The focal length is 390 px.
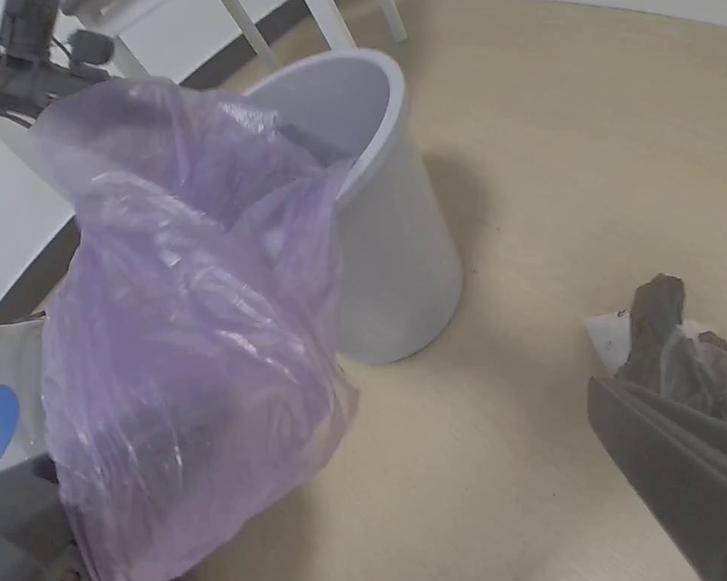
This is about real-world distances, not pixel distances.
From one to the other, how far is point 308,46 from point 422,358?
3.251 feet

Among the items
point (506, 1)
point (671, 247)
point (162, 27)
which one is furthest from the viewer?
point (162, 27)

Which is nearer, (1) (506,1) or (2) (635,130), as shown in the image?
(2) (635,130)

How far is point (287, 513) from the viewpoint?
1.249 ft

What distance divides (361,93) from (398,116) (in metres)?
0.119

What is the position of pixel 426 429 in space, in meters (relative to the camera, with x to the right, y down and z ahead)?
(0.056, 0.130, 0.361)

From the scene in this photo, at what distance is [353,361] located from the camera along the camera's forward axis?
16.76 inches

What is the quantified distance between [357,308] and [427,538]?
20.8 cm

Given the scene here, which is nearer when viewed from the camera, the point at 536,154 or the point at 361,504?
the point at 361,504

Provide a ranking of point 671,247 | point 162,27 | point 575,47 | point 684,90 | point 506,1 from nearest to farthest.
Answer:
point 671,247
point 684,90
point 575,47
point 506,1
point 162,27

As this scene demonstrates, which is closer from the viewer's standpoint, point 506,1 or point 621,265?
point 621,265

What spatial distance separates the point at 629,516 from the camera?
9.77 inches

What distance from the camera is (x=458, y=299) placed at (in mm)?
397

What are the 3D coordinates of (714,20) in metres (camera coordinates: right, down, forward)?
(0.566, -0.400, 0.369)

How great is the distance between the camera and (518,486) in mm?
301

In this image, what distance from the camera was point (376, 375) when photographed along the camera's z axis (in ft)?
1.349

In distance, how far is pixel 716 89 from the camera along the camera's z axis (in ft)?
1.125

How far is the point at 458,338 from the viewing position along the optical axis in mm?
388

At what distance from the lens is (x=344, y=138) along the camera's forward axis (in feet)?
1.220

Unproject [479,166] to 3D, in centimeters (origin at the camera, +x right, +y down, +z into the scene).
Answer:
(15.4, -16.0, 47.9)

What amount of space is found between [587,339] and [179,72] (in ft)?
4.316

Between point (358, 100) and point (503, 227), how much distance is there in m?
0.219

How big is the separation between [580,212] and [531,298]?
116 millimetres
